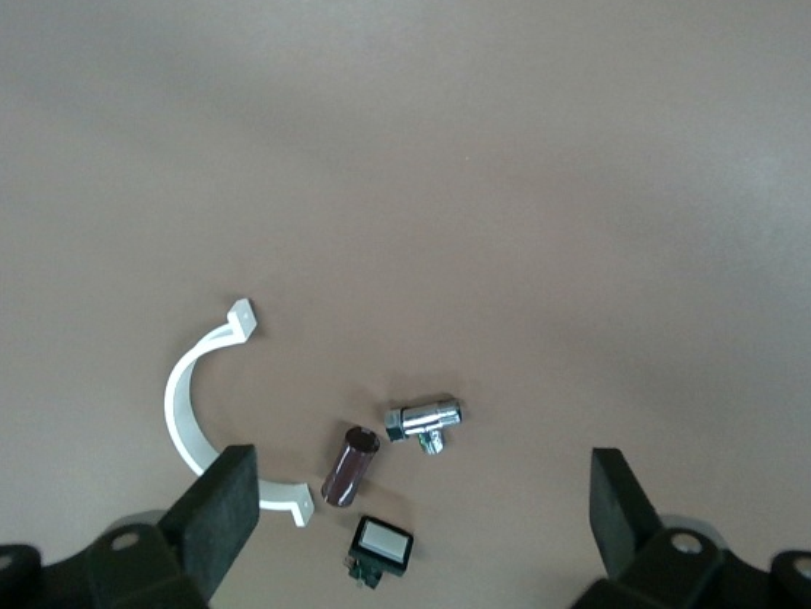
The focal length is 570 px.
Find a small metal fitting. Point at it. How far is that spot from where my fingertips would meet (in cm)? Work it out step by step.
Where the fingertips would meet: at (423, 479), depth ≈ 16.4 cm
Small metal fitting: at (422, 420), depth ≈ 43.7 cm
Forward = object depth - fingertip depth = 43.7 - 16.4 = 27.3 cm
Right of the fingertips ≈ -1.8 cm
Down from the fingertips ≈ 5.8 cm
Total distance = √(forward² + right² + down²) = √(27.3² + (-1.8)² + 5.8²) = 28.0 cm
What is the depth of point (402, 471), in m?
0.475
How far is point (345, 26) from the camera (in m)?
0.370
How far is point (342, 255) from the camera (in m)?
0.420
